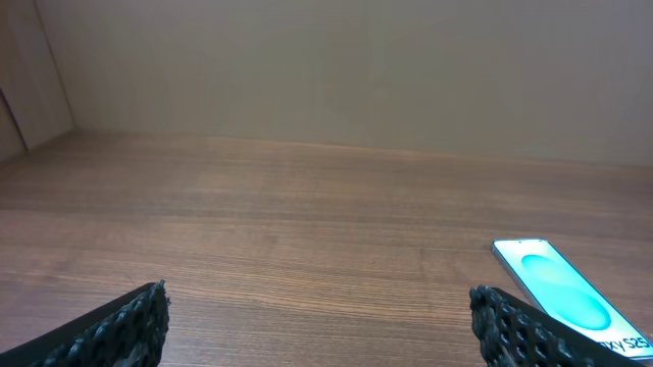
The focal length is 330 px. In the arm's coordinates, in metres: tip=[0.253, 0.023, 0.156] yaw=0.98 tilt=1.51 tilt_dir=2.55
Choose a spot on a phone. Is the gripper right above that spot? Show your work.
Phone: pixel (558, 290)
Spot straight below the gripper: below the image
Offset right in the image ≈ 0.236 m
Offset up in the image ≈ 0.164 m
Image right, in the arm's axes = (cos(yaw), sin(yaw)) = (cos(0.98), sin(0.98)) = (0.557, 0.830)
Image up, in the arm's axes = (-sin(yaw), cos(yaw)) = (-0.830, 0.557)
Move = offset right × image right + offset up × image up = 0.236 × (0.557, 0.830) + 0.164 × (-0.830, 0.557) = (-0.005, 0.287) m
New position = tip + move = (0.253, 0.023) + (-0.005, 0.287) = (0.248, 0.310) m
Distance to move = √((-0.005)² + 0.287²) = 0.287 m
Lined up (within 0.02 m)? 0.287 ≥ 0.02, so no
